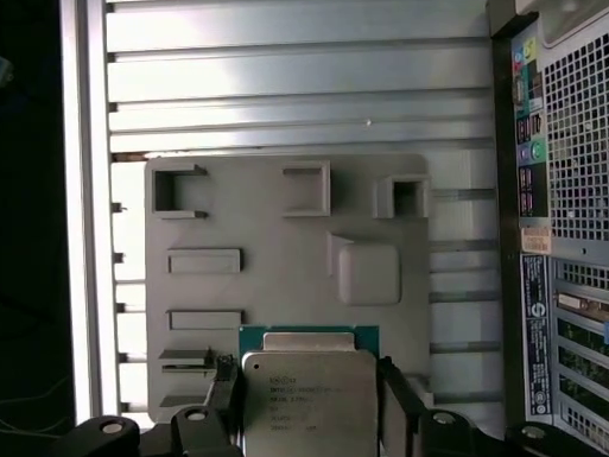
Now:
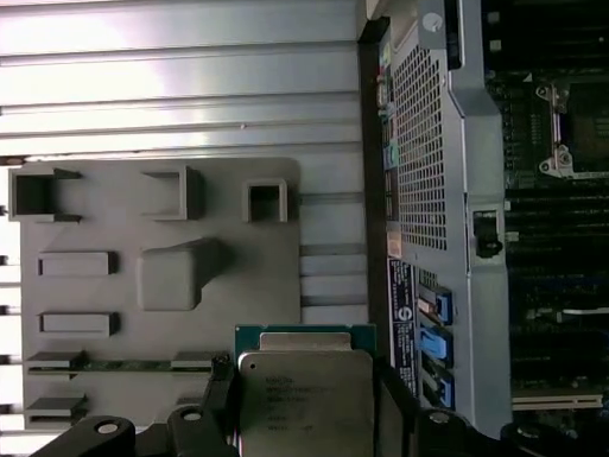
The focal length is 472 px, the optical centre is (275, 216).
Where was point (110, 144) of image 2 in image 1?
[235, 140]
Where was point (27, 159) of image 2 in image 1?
[147, 156]
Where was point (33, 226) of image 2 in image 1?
[160, 222]
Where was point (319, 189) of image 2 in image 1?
[445, 185]
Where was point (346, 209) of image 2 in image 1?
[471, 206]
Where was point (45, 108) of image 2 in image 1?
[168, 104]
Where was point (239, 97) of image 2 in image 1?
[366, 94]
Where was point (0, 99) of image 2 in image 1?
[121, 95]
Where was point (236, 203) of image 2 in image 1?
[365, 199]
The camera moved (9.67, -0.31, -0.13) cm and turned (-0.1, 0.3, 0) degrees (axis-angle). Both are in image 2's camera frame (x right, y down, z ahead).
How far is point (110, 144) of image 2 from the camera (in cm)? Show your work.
In image 1: (235, 140)
Lens distortion: small
With the camera's turn undone = (235, 140) rotated by (0.1, -0.3, 0) degrees = (232, 139)
Shift in x = 232 - 110 = 122 px
Pixels from centre = 232 - 275 = -43 px
Depth = (focal length * move right - pixels from centre * move ahead) / shift = (472 * 9.67 - (-43) * (-0.13)) / 122 = (4564.24 - 5.59) / 122 = 4558.65 / 122 = 37.4 cm
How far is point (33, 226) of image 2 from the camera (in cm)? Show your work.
In image 1: (160, 222)
Lens distortion: small
With the camera's turn undone = (160, 222) rotated by (0.1, -0.3, 0) degrees = (157, 221)
Shift in x = 157 - 33 = 124 px
Pixels from centre = 157 - 275 = -118 px
Depth = (focal length * move right - pixels from centre * move ahead) / shift = (472 * 9.67 - (-118) * (-0.13)) / 124 = (4564.24 - 15.34) / 124 = 4548.9 / 124 = 36.7 cm
